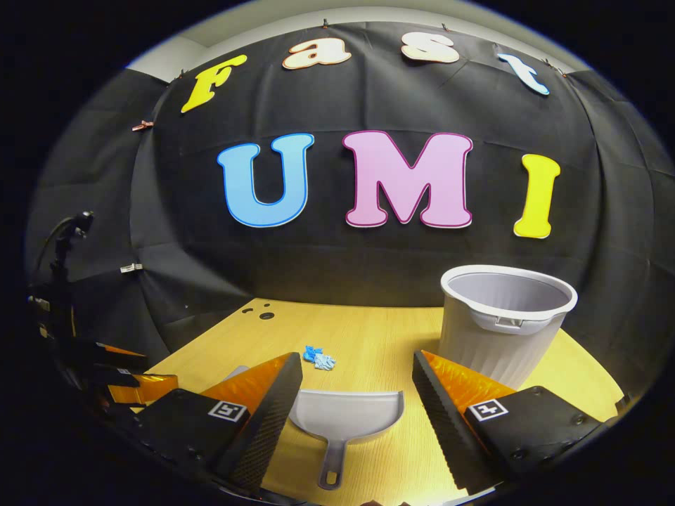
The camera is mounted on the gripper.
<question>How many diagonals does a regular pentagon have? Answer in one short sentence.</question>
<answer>A regular pentagon has five diagonals.</answer>
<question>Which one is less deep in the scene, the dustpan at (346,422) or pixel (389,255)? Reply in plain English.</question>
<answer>The closer one is the dustpan at (346,422).</answer>
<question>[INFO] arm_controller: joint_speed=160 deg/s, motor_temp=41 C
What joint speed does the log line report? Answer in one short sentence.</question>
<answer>The log line reports a joint speed of 160 deg/s.</answer>
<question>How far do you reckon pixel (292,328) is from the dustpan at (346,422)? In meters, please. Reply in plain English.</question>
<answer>Somewhere around 0.388 metres.</answer>
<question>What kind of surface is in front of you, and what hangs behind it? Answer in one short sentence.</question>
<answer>There is a light wooden tabletop with a black cloth backdrop behind it.</answer>
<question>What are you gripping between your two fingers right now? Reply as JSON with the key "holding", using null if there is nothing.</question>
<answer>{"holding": null}</answer>
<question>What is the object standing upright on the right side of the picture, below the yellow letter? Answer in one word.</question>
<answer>Bin</answer>
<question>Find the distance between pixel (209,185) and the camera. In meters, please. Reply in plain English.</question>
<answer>It's roughly 0.686 metres from the lens.</answer>
